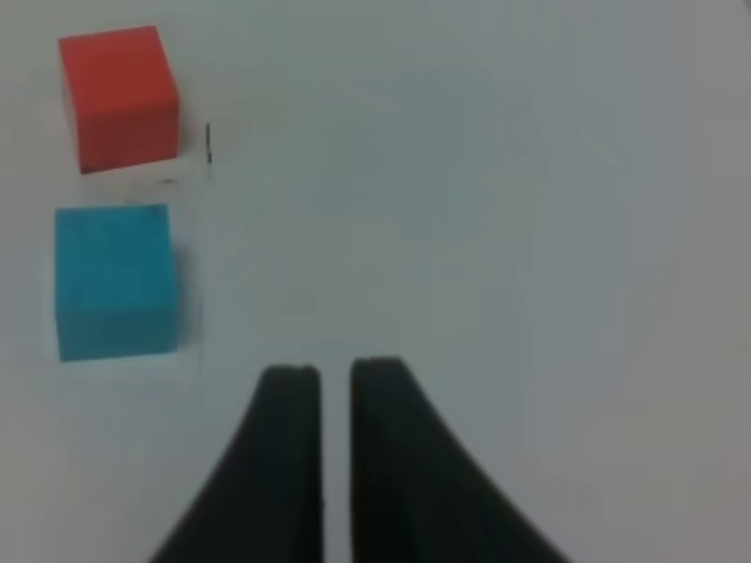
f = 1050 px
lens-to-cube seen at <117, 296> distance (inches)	14.0
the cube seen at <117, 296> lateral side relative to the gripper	left
